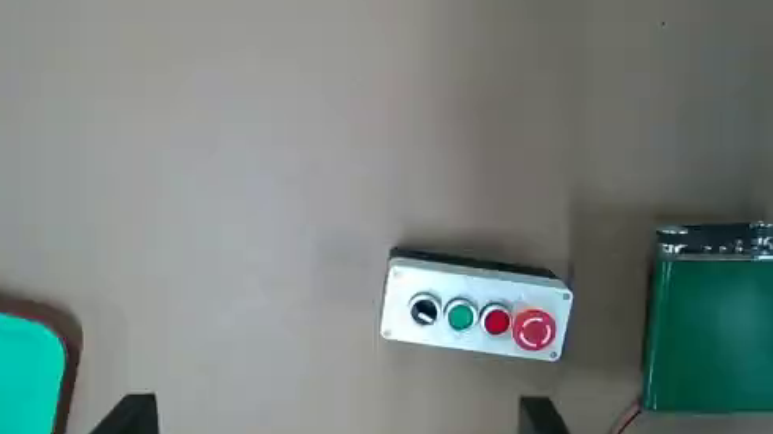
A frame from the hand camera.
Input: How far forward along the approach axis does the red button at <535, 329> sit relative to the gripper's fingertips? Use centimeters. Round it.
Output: Still 38 centimeters.
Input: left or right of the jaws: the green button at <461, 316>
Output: That's right.
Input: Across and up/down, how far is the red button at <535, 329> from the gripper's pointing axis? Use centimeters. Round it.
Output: The sideways and vertical offset from the gripper's axis to the red button at <535, 329> is 15 centimeters to the right and 11 centimeters down.
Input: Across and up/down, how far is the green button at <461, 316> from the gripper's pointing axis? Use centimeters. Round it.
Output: Move 8 centimeters to the right and 10 centimeters down.
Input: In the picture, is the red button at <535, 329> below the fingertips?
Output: No.
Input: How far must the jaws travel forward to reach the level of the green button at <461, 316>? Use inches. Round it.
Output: About 15 inches, forward only.
